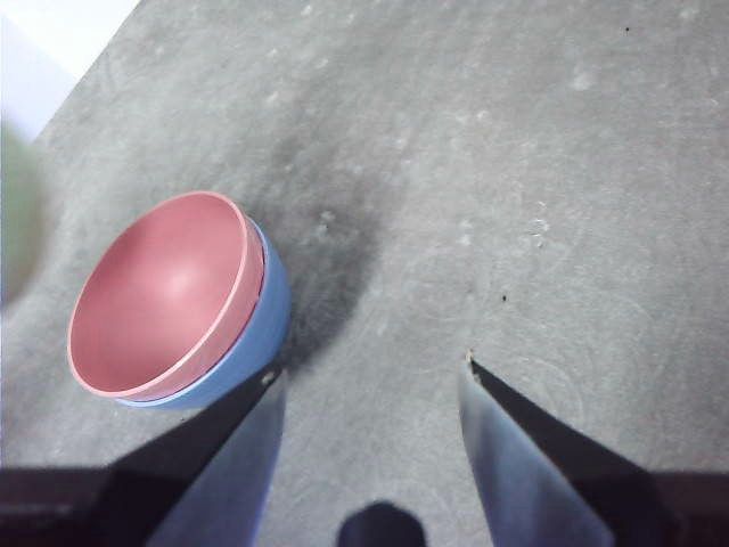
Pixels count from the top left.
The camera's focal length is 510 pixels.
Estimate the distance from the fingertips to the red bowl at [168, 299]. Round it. I'd put it at 32 cm.
